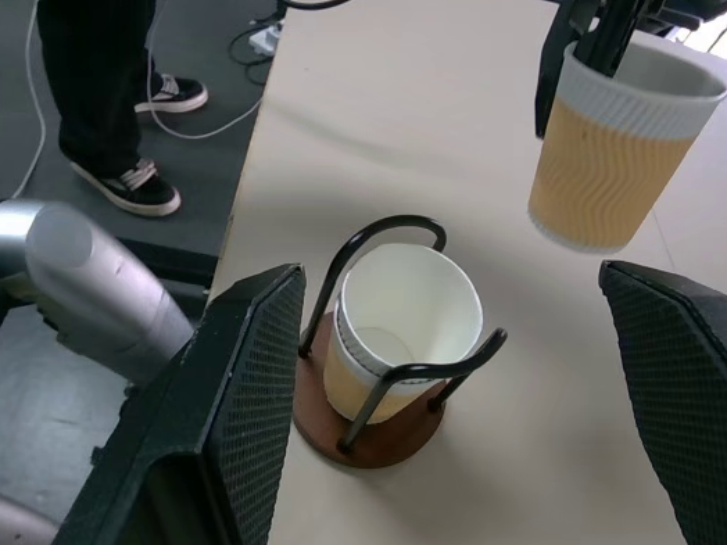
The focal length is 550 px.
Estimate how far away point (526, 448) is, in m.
0.354
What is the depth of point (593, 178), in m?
0.251
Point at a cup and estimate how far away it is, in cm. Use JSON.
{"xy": [619, 136], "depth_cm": 23.3}
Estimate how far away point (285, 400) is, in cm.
8.8
